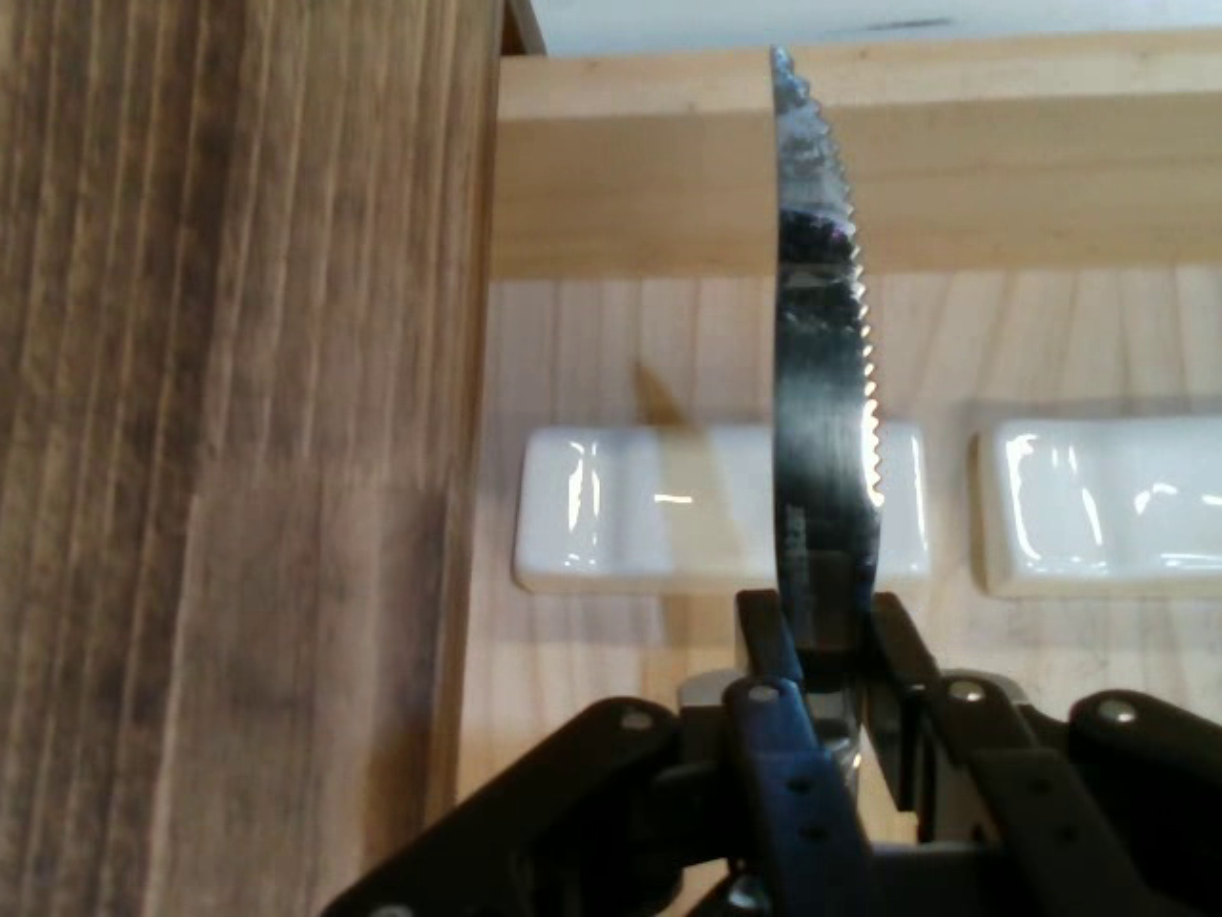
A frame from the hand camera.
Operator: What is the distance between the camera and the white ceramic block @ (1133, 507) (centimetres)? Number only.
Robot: 28.3
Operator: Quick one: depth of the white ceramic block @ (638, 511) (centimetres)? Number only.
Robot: 29.5
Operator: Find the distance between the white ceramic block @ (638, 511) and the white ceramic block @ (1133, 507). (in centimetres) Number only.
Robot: 12.0
